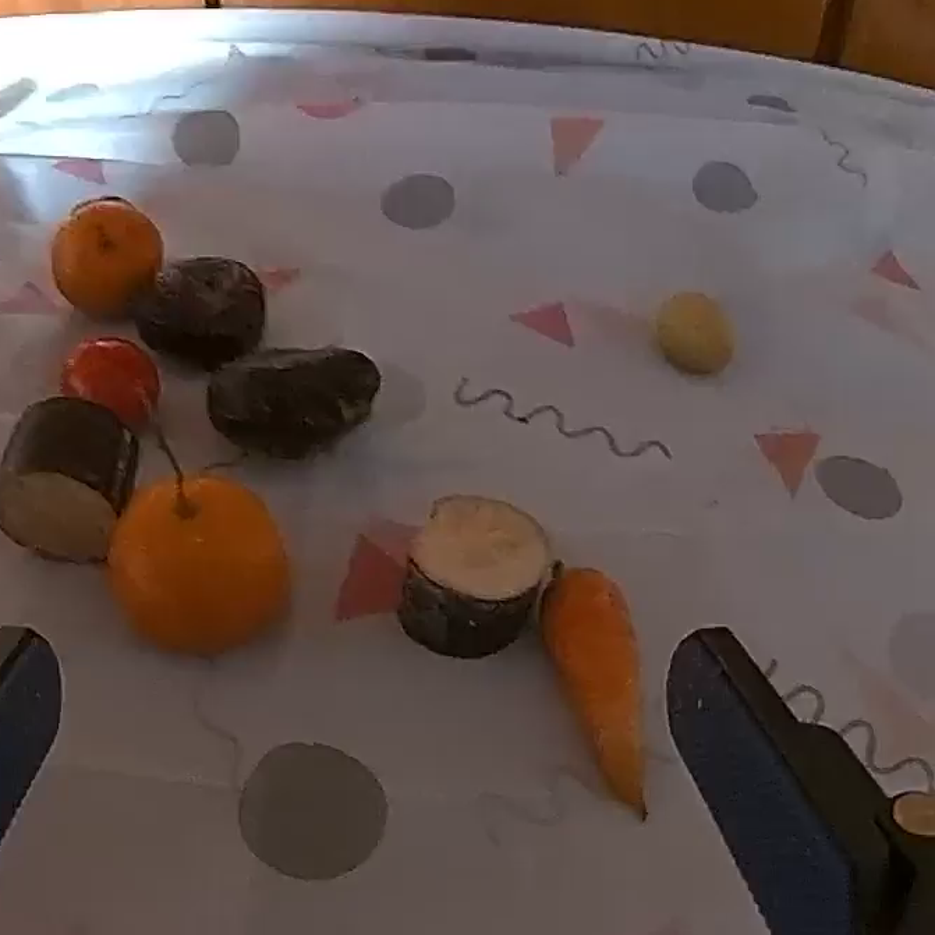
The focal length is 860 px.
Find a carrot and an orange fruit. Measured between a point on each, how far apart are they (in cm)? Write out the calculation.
Carrot: at (585, 611), depth ≈ 18.9 cm
Orange fruit: at (198, 553), depth ≈ 18.1 cm
Difference in the image plane ≈ 8.8 cm
Depth difference = 18.9 - 18.1 = 0.8 cm
Straight-line distance = √(difference in the image plane² + depth difference²) = √(8.8² + 0.8²) = 8.8 cm
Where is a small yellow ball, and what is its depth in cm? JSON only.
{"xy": [694, 333], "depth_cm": 27.4}
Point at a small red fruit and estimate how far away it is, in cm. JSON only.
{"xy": [105, 371], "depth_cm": 24.1}
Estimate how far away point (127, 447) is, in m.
0.213
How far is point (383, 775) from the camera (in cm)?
17.0
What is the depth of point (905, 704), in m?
0.178
